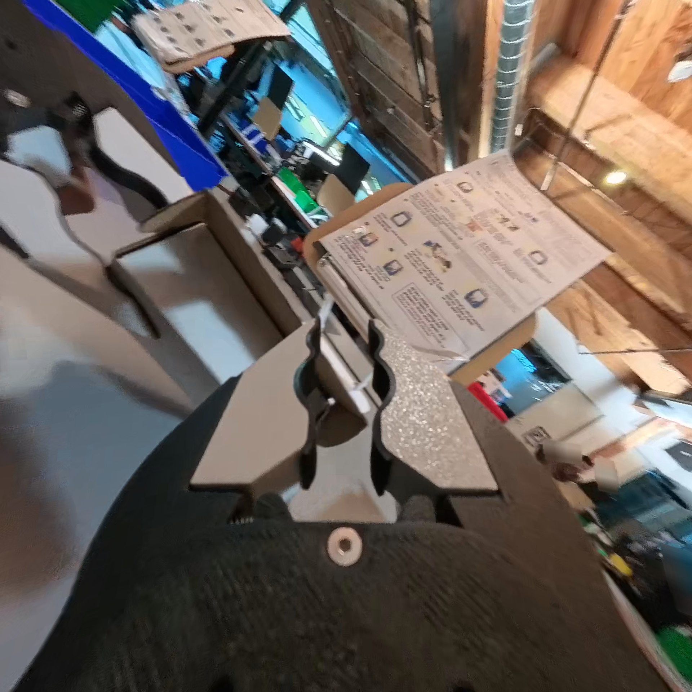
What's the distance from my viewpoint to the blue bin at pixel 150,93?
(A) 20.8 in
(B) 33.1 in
(A)
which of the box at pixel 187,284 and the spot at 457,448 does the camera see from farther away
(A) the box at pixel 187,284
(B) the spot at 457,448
(A)
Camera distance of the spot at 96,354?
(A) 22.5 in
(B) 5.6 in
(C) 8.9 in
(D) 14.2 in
(C)
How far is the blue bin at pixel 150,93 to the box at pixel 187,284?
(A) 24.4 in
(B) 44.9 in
(A)
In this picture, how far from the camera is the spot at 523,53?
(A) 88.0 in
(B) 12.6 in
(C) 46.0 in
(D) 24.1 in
(A)
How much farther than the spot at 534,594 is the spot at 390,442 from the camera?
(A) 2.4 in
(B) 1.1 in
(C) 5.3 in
(B)
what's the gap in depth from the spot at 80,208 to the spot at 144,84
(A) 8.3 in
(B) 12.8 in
(B)
